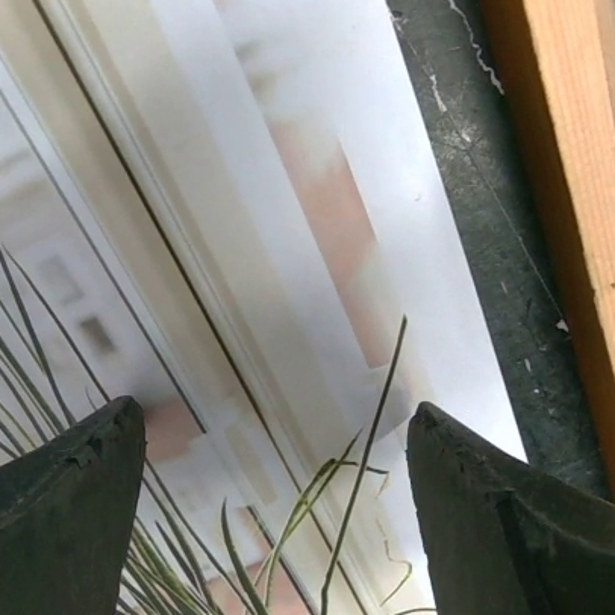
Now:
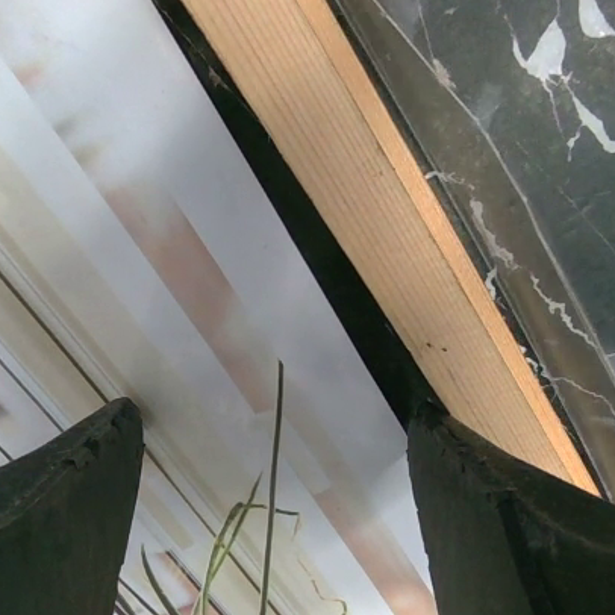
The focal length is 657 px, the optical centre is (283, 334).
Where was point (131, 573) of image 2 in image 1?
[206, 528]
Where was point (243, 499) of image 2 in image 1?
[336, 455]
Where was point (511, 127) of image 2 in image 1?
out of view
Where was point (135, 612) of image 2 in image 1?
[202, 569]
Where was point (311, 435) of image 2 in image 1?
[414, 389]
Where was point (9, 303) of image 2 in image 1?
[143, 229]
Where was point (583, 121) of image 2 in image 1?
out of view
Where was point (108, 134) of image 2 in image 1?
[283, 59]
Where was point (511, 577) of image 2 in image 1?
on the gripper
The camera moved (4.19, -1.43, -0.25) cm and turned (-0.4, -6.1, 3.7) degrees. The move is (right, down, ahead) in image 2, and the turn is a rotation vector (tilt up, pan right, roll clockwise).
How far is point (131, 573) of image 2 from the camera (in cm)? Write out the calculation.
In image 1: (206, 528)
Lens distortion: small
Corrected for the turn = (206, 528) rotated by (0.4, 6.1, -3.7) degrees = (289, 524)
Shift in x = 289 - 131 = 158 px
Pixels from centre = 289 - 283 = 6 px
Depth = (focal length * move right - pixels from centre * move ahead) / shift = (657 * 4.19 - 6 * (-0.25)) / 158 = (2752.83 - (-1.5)) / 158 = 2754.33 / 158 = 17.4 cm
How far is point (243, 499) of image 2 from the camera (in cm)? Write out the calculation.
In image 1: (336, 455)
Lens distortion: small
Corrected for the turn = (336, 455) rotated by (0.4, 6.1, -3.7) degrees = (415, 446)
Shift in x = 415 - 243 = 172 px
Pixels from centre = 415 - 283 = 132 px
Depth = (focal length * move right - pixels from centre * move ahead) / shift = (657 * 4.19 - 132 * (-0.25)) / 172 = (2752.83 - (-33)) / 172 = 2785.83 / 172 = 16.2 cm
